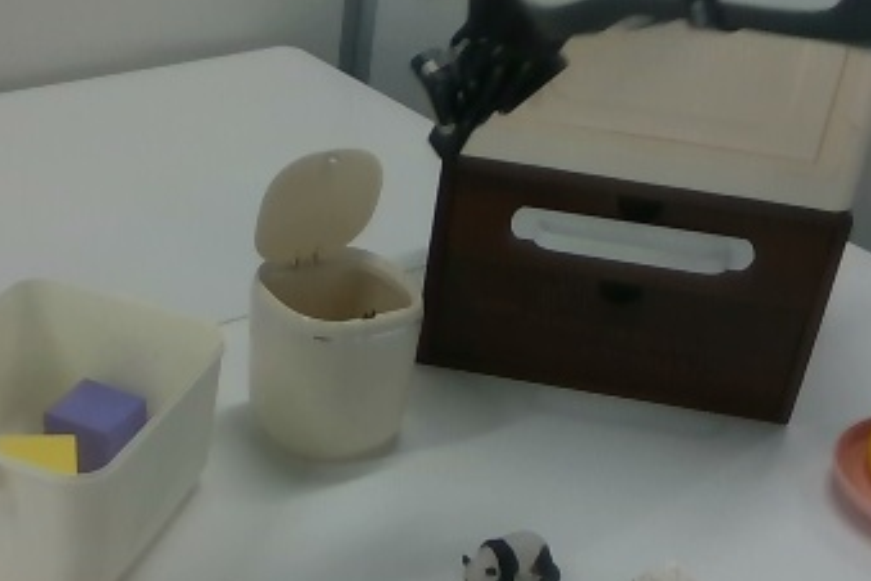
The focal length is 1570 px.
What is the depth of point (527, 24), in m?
1.013
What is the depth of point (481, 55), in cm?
105.0
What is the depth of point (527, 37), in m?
1.020
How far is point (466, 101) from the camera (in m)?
1.095
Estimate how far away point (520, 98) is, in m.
1.122
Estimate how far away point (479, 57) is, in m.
1.051
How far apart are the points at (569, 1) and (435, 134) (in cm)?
30.6
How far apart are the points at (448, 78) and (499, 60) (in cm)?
3.7
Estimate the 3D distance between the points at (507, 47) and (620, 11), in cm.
21.1
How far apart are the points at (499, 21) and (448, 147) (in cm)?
13.4
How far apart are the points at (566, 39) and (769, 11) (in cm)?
29.3
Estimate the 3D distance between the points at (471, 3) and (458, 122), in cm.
9.5
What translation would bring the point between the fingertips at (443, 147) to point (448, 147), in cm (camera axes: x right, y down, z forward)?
0.2, 0.3, -1.8
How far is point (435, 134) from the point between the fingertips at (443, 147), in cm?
2.0
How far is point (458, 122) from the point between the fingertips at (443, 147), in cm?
4.8
